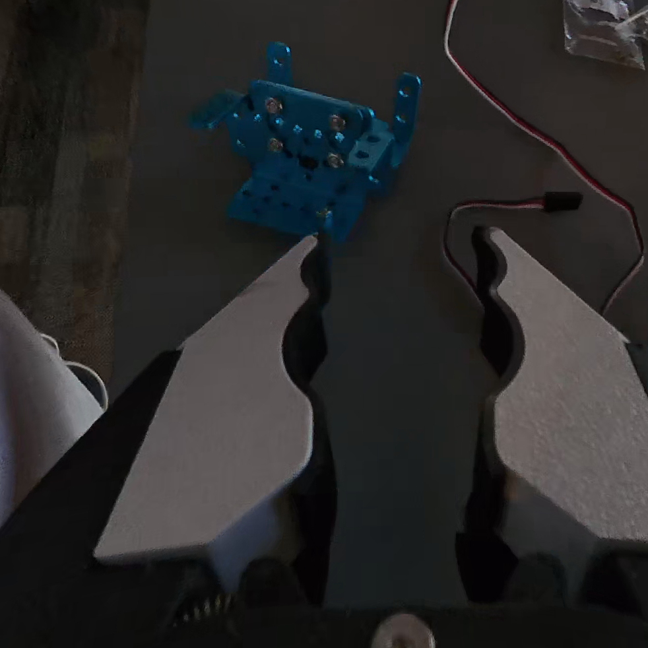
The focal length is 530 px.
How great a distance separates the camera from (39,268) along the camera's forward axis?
1370 millimetres

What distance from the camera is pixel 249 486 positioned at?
7.4 cm

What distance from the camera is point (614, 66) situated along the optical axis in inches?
8.68

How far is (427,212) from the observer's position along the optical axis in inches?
7.53

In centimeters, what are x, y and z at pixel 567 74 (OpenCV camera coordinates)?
(11.2, -11.5, 21.8)

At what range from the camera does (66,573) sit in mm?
69

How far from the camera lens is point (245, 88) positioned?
0.213 metres

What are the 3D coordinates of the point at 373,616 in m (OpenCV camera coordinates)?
(0.006, 0.029, 0.055)

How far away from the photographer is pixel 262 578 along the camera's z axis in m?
0.064

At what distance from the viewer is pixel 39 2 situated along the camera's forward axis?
1609mm

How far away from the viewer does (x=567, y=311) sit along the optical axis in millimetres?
95
